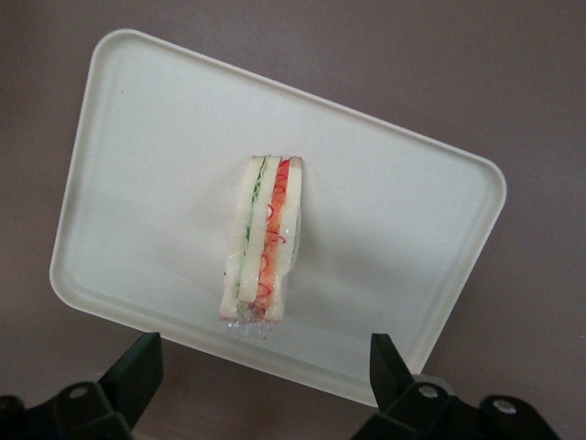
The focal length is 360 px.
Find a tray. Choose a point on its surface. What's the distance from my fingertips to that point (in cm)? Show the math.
Where the fingertips would meet: pixel (269, 338), depth ≈ 16.3 cm
Tray: pixel (385, 230), depth ≈ 32.7 cm
Forward = object depth − fingertip depth = 32.7 − 16.3 = 16.4 cm
Right of the fingertips ≈ 9.4 cm
Down from the fingertips ≈ -4.7 cm
Total distance = √(forward² + right² + down²) = √(16.4² + 9.4² + (-4.7)²) = 19.5 cm
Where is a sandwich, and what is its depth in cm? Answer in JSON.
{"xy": [263, 244], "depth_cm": 27.5}
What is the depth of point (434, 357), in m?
0.35
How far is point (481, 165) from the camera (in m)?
0.31
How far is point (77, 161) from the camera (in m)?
0.32
